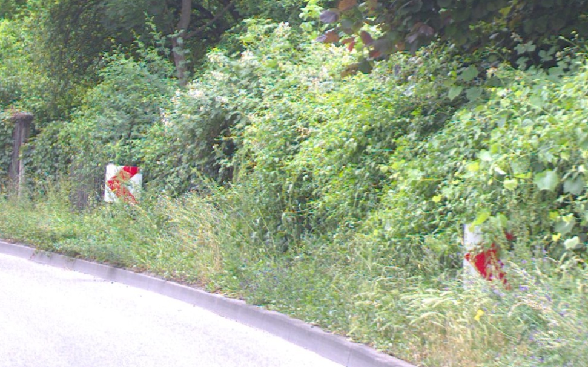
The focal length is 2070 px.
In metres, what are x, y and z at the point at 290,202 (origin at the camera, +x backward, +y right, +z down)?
(-21.11, -0.03, 0.19)

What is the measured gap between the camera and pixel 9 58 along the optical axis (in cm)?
4255

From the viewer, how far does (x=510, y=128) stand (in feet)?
49.4

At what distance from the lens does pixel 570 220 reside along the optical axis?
1342 centimetres

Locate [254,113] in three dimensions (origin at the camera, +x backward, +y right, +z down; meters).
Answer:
(-23.01, -0.44, -0.77)

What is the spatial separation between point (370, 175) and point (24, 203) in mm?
13303

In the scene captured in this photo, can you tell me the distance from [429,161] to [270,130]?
4.69 m

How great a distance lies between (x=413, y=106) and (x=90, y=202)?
13.4 m

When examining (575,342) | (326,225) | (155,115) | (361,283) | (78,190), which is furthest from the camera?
(78,190)

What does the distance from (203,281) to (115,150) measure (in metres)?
7.57

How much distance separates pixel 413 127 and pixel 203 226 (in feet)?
11.5

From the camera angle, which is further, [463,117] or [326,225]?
[326,225]

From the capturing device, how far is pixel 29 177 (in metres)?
34.3

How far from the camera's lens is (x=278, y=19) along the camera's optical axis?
95.6 ft

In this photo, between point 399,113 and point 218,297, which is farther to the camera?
point 218,297

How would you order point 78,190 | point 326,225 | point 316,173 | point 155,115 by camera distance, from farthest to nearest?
point 78,190 → point 155,115 → point 326,225 → point 316,173

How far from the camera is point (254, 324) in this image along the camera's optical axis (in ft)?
61.4

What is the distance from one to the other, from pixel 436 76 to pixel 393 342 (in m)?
4.71

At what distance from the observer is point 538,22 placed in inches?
725

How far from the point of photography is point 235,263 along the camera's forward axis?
2080 centimetres

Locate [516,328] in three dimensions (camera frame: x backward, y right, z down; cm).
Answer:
(-1029, 110, 72)

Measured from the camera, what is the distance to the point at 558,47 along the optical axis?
1746 cm

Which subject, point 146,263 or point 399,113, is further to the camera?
point 146,263
